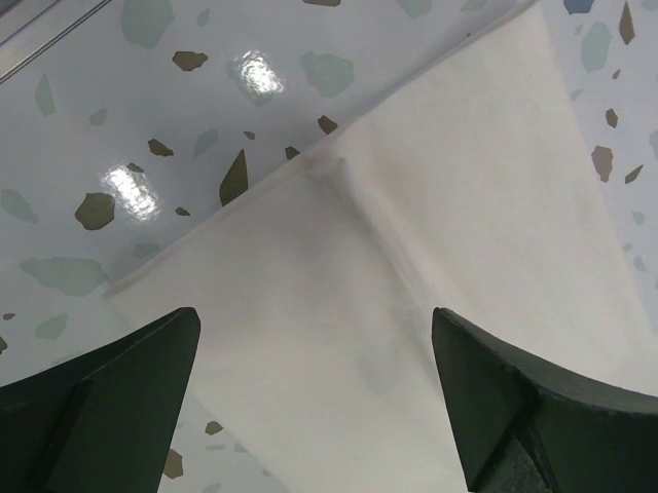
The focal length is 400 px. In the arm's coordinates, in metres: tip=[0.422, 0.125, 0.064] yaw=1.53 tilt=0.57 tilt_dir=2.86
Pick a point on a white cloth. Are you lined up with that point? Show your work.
White cloth: pixel (455, 199)
Where the gripper would land: (301, 267)
Error right in the picture ~ 0.079 m
Error up in the picture ~ 0.032 m
Picture right, in the arm's axes = (cos(yaw), sin(yaw)) = (cos(1.53), sin(1.53)) = (0.041, 0.999)
Picture up, in the arm's axes = (-sin(yaw), cos(yaw)) = (-0.999, 0.041)
Move = error right * picture right + error up * picture up = 0.079 * (0.041, 0.999) + 0.032 * (-0.999, 0.041) = (-0.029, 0.080) m
New position = tip + move = (0.422, 0.125) + (-0.029, 0.080) = (0.393, 0.205) m
Length of the move = sqrt((-0.029)**2 + 0.080**2) = 0.085 m
Lined up (within 0.02 m)? 0.085 >= 0.02, so no
